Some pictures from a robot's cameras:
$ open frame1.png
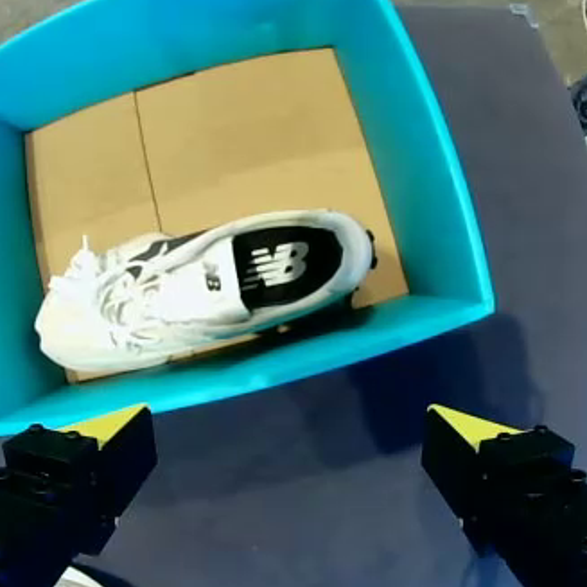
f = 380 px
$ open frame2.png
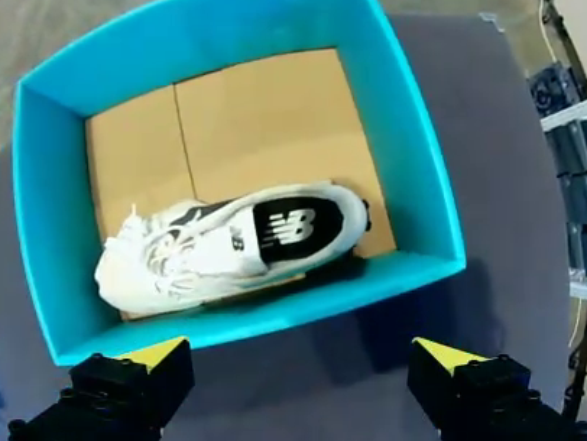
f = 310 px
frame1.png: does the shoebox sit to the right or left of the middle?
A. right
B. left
B
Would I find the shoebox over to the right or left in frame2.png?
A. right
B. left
B
